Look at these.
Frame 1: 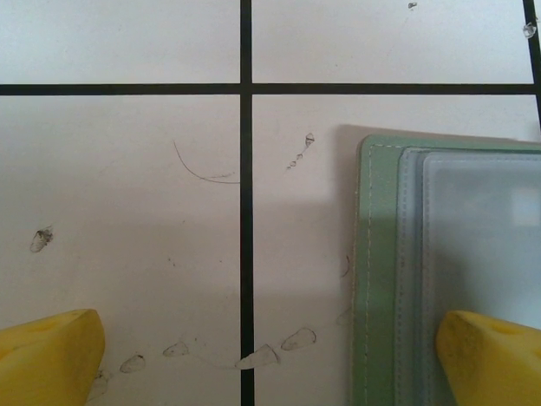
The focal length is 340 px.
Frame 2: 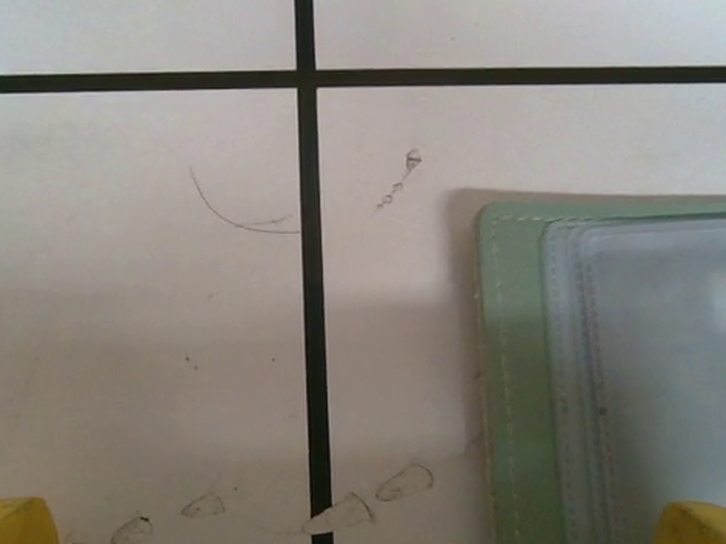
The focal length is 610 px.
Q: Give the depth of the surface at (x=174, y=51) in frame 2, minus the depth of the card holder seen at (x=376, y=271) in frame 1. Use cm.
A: 2.2 cm.
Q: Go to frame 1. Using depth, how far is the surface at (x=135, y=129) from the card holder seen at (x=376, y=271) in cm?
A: ~8.7 cm.
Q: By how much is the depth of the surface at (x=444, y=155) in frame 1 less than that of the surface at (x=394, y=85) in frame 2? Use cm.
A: 2.2 cm.
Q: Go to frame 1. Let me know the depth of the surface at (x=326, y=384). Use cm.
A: ~9.9 cm.
